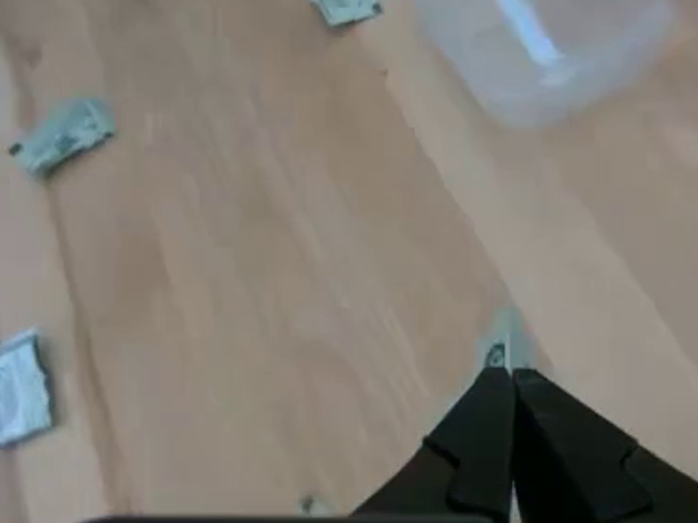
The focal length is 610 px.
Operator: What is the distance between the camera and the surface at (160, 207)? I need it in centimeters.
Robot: 33.1 centimeters
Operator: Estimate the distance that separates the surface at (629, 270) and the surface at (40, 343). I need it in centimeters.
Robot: 28.0 centimeters
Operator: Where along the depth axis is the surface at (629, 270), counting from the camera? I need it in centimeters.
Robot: 23.4 centimeters
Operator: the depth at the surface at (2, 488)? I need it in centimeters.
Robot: 29.6 centimeters
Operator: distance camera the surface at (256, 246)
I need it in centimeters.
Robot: 30.1 centimeters
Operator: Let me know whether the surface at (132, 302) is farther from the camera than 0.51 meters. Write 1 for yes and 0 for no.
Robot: 0
